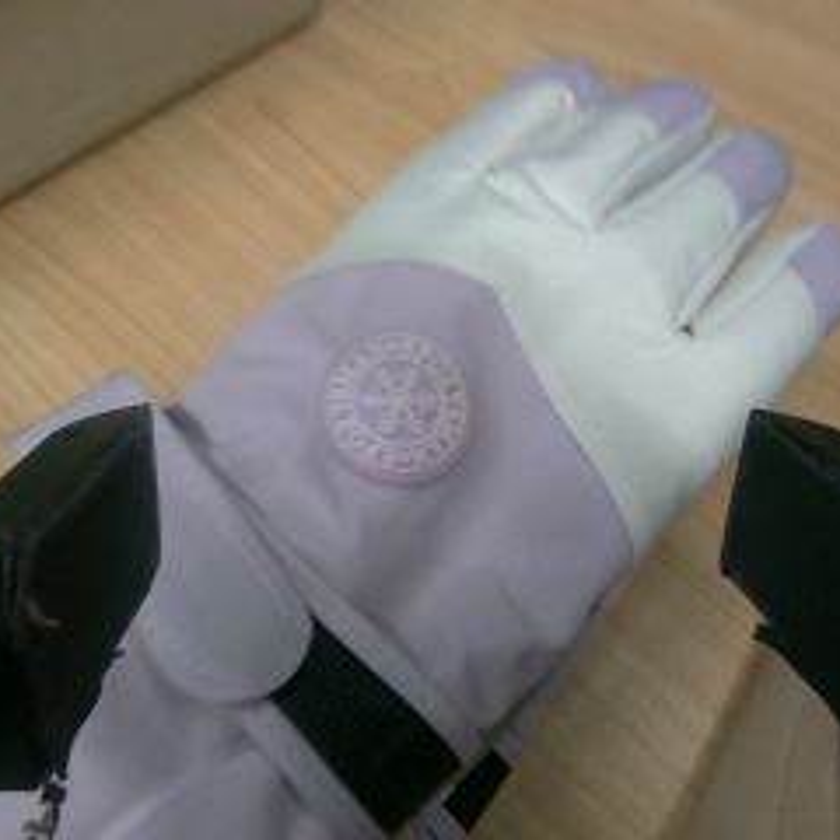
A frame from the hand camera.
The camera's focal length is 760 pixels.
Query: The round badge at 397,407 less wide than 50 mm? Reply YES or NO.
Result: YES
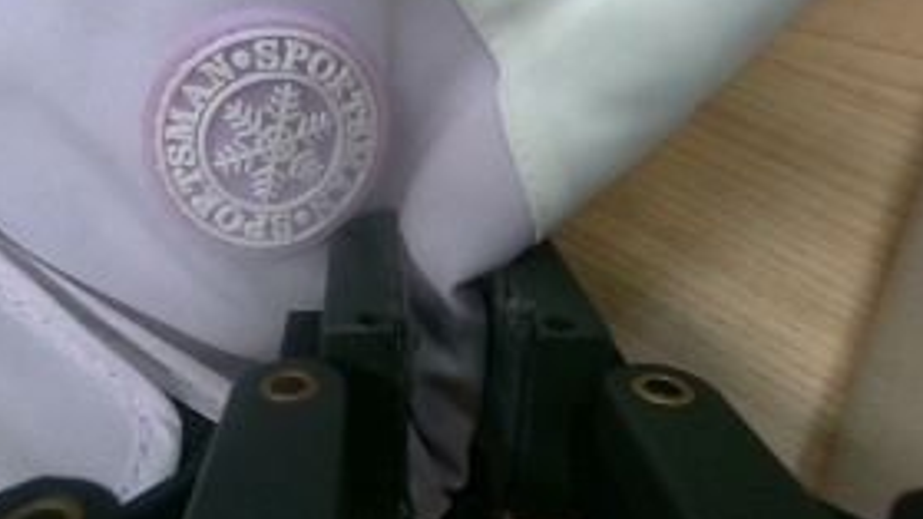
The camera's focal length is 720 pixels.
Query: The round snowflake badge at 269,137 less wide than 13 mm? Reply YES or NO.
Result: NO
